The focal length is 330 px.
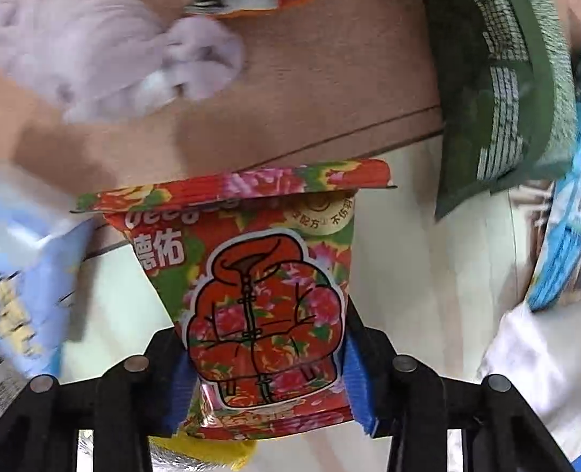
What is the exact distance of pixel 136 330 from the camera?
0.513ft

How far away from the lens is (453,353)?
0.166 meters

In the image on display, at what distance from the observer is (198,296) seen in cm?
8.5

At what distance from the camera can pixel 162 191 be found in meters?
0.070

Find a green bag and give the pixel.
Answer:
(496,64)

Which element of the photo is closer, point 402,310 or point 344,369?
point 344,369

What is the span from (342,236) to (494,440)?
0.216 feet

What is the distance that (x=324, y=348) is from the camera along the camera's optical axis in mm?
97

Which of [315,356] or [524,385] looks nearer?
[315,356]

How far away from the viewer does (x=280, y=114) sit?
0.423ft

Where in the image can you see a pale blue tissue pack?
(13, 262)

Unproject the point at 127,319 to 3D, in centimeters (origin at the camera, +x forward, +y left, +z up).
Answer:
(15.5, 8.4, -4.5)

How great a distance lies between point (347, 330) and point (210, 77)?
0.363ft

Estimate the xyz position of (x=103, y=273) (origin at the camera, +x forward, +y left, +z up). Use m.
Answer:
(0.147, 0.094, -0.020)

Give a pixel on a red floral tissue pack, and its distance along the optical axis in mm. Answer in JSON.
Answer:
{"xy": [265, 278], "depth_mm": 87}

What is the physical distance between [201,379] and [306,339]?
3.5 cm

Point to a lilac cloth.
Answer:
[93, 37]

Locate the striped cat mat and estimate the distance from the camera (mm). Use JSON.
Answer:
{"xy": [427, 278], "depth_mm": 152}

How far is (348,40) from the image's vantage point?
122 millimetres

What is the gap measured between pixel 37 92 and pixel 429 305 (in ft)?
0.750

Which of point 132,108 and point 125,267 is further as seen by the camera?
point 125,267

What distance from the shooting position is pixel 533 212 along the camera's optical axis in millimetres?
145
